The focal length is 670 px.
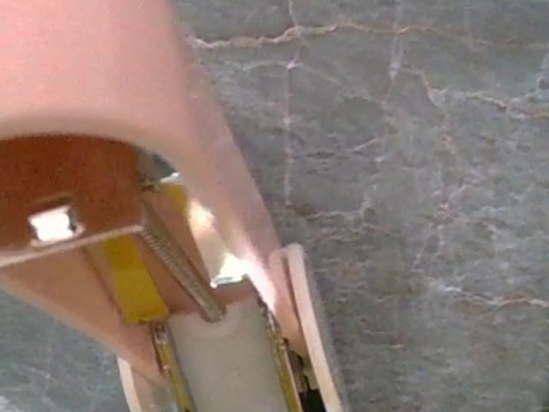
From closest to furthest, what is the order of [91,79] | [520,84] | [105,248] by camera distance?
1. [91,79]
2. [105,248]
3. [520,84]

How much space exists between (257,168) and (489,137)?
3.7 cm

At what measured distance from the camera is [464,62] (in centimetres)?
10.9

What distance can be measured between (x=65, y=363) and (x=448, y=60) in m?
0.08

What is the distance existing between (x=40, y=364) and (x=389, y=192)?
6.6 cm

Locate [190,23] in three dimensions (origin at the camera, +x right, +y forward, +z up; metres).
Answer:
(-0.014, 0.110, 0.030)

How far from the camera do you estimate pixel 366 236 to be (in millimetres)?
110

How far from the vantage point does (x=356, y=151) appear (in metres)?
0.11

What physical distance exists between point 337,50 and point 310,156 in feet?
0.06

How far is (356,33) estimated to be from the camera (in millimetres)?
110

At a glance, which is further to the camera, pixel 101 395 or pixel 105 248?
pixel 101 395

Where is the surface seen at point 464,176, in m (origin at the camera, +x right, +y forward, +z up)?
(0.030, 0.110, 0.005)

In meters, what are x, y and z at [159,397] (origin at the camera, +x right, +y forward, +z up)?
(-0.017, 0.095, -0.028)

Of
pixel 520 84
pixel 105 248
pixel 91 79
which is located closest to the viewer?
pixel 91 79

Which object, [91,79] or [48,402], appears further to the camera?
[48,402]

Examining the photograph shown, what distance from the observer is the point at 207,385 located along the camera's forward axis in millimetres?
90

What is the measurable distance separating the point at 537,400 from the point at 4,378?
0.295 ft

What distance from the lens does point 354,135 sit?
0.11 meters

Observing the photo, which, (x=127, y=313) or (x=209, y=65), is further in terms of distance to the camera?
(x=209, y=65)

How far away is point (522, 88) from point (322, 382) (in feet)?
0.19

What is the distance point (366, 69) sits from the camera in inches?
4.32

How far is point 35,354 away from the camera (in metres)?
0.11

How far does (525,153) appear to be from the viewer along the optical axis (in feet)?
0.36
